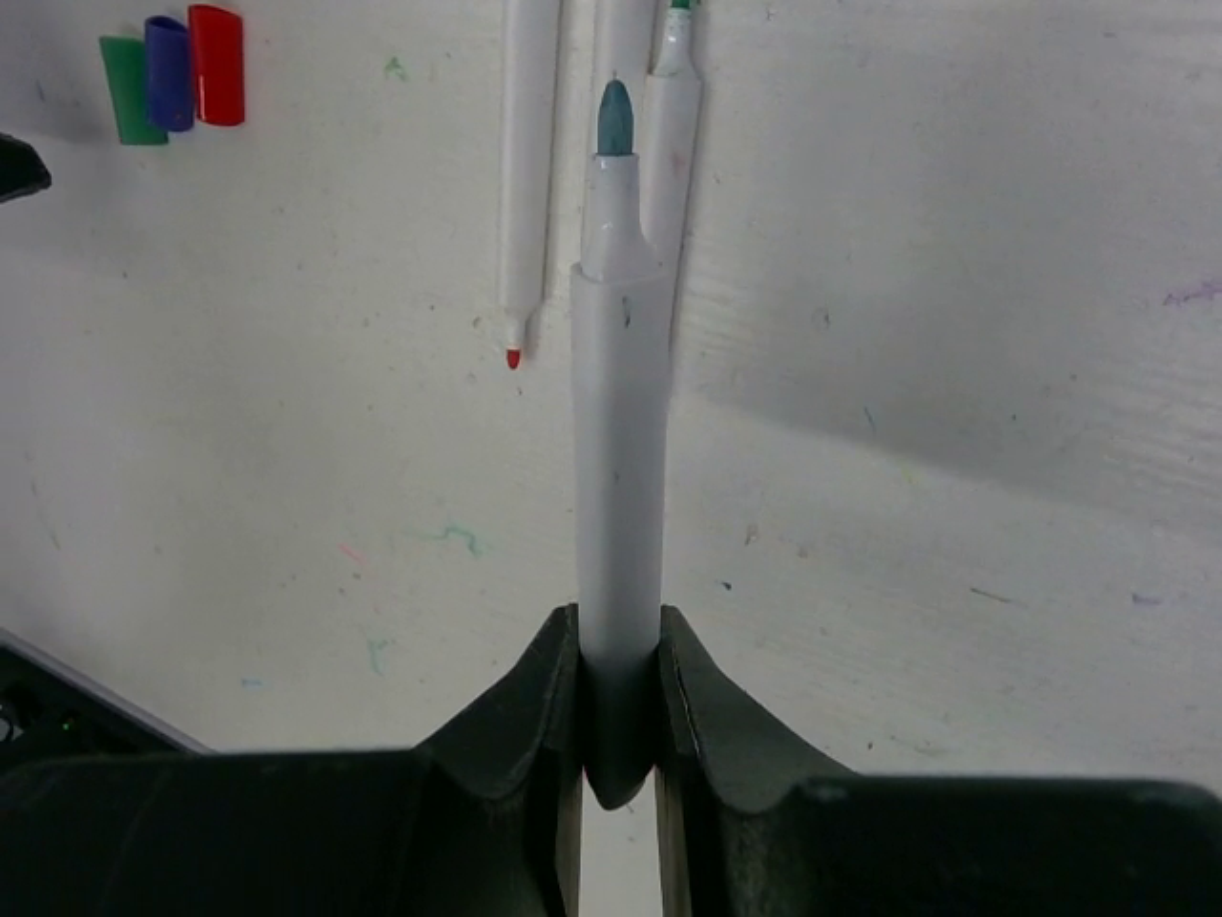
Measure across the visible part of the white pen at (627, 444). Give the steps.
Real span ≈ 1.2 cm
Edge pixels: (575, 444), (665, 444)
Apparent span = 665 - 575 = 90 px
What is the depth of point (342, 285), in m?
0.238
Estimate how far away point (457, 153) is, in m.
0.201
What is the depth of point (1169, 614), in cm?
17.2
